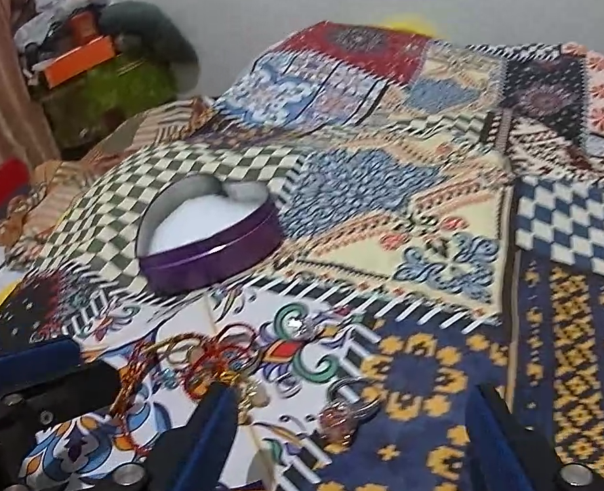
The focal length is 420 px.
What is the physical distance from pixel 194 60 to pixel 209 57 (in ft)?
0.266

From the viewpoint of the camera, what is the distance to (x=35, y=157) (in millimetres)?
1599

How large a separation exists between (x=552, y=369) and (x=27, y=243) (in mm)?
903

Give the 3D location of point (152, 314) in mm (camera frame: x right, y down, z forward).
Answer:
(-95, 41, 252)

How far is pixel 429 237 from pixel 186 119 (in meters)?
0.988

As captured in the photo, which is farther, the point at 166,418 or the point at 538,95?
the point at 538,95

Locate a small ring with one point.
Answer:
(356, 408)

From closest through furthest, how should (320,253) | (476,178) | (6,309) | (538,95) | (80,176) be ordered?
(320,253), (476,178), (6,309), (538,95), (80,176)

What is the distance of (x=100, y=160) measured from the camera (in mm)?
1082

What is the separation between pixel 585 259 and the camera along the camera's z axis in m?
0.219

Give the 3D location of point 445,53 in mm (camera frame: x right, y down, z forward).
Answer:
(243, -347, 661)

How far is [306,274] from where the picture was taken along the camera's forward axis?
0.215 meters

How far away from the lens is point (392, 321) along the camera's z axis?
182 millimetres

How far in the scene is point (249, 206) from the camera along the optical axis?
298mm

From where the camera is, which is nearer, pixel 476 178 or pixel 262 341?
pixel 262 341

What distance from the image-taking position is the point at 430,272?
0.683 ft

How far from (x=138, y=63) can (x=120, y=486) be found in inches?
70.52

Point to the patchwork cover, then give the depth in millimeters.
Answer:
(564, 245), 228 millimeters

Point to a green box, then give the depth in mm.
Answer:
[103, 96], 1430 mm

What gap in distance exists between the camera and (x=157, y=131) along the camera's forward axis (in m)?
1.088
